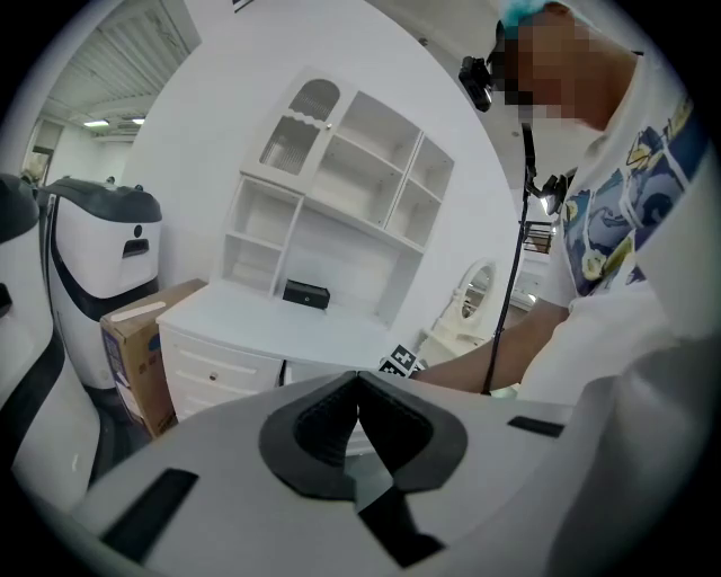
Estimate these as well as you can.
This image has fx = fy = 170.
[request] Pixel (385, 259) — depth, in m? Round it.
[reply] Approximately 1.08m.
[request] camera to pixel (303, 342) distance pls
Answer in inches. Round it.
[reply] Approximately 21in.
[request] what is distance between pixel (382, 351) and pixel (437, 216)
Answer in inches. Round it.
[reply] Approximately 30in.
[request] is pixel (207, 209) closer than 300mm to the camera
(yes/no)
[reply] No.
